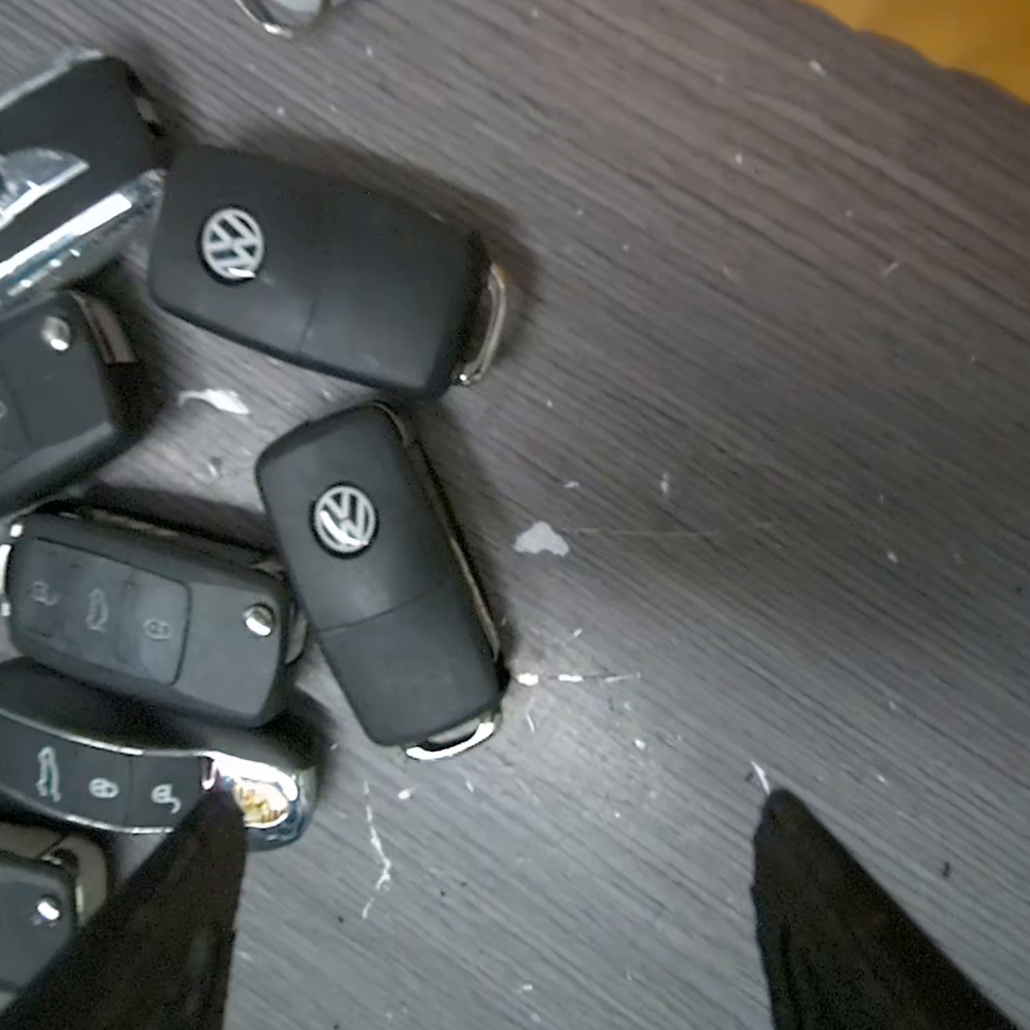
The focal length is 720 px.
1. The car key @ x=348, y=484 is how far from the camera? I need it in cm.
13.1 centimetres
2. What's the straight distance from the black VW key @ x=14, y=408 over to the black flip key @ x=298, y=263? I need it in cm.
6.7 centimetres
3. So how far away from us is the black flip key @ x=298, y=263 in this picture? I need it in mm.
129 millimetres
